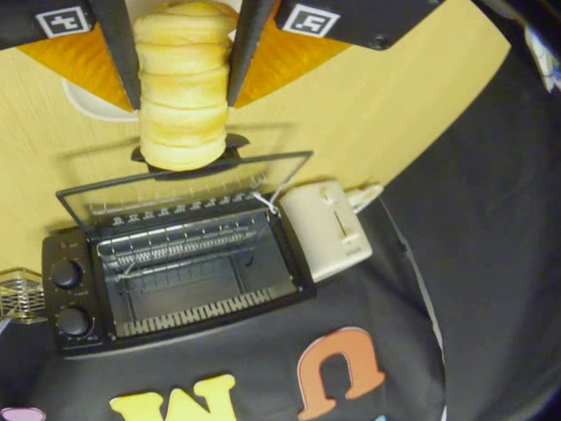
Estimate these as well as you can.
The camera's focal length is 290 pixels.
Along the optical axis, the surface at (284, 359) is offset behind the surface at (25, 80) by 61.0 cm.
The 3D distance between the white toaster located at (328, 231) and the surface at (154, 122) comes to 36.4 cm.
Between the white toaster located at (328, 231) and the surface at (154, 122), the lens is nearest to the surface at (154, 122).
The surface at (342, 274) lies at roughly 86.6 cm from the camera.
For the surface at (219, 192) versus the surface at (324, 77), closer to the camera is the surface at (324, 77).
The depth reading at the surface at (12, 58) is 9.1 cm.
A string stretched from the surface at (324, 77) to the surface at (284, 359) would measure 76.2 cm.
